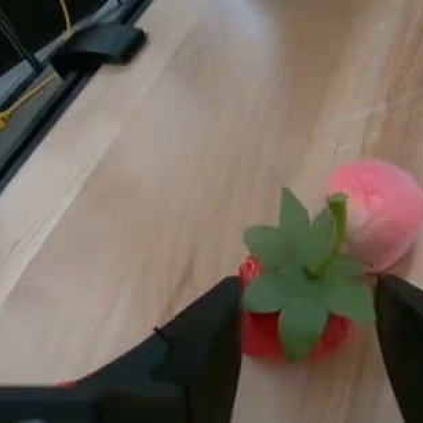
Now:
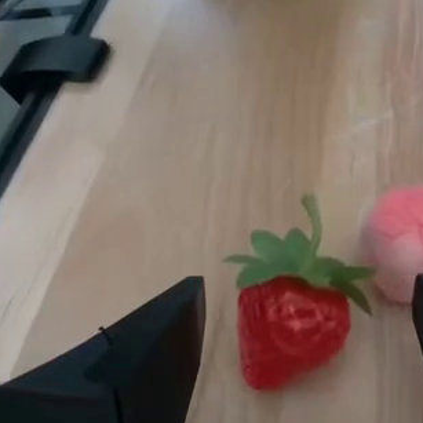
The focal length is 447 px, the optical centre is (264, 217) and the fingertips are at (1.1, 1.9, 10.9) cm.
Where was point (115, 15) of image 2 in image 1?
[156, 11]
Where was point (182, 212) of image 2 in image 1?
[176, 179]
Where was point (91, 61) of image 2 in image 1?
[127, 47]
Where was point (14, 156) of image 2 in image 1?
[48, 123]
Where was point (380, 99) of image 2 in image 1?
[377, 94]
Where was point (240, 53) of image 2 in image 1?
[258, 46]
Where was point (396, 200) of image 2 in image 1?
[352, 171]
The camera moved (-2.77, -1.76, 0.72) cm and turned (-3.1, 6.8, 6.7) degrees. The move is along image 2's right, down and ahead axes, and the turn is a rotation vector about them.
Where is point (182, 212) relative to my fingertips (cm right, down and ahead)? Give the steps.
In image 1: (176, 179)
Lens distortion: small
Without the rotation = (176, 179) rotated by (3.1, -6.8, -6.7) degrees = (113, 167)
Shift in x = 113 - 182 = -69 px
Pixels from centre = 113 - 264 = -151 px
Depth = (focal length * move right - pixels from centre * move ahead) / shift = (447 * (-2.77) - (-151) * 0.72) / (-69) = (-1238.19 - (-108.72)) / (-69) = -1129.47 / (-69) = 16.4 cm
Right of the camera = (x - centre x) * depth / focal length = (182 - 264) * 16.4 / 447 = -3.0 cm
Down from the camera = (y - centre y) * depth / focal length = (212 - 217) * 16.4 / 447 = -0.2 cm
Offset = (right, down, depth) - fingertips = (-3.0, -0.2, 16.4) - (1.1, 1.9, 10.9) = (-4.1, -2.1, 5.5) cm
Between the fingers? no
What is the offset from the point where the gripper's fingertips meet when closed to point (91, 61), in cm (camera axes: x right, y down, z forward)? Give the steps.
In image 1: (127, 47)
Lens distortion: small
Without the rotation = (127, 47) rotated by (3.1, -6.8, -6.7) degrees = (41, 31)
Shift in x = 41 - 91 = -50 px
Pixels from centre = 41 - 264 = -223 px
Depth = (focal length * move right - pixels from centre * move ahead) / shift = (447 * (-2.77) - (-223) * 0.72) / (-50) = (-1238.19 - (-160.56)) / (-50) = -1077.63 / (-50) = 21.6 cm
Right of the camera = (x - centre x) * depth / focal length = (91 - 264) * 21.6 / 447 = -8.4 cm
Down from the camera = (y - centre y) * depth / focal length = (61 - 217) * 21.6 / 447 = -7.5 cm
Offset = (right, down, depth) - fingertips = (-8.4, -7.5, 21.6) - (1.1, 1.9, 10.9) = (-9.5, -9.4, 10.7) cm
Between the fingers? no
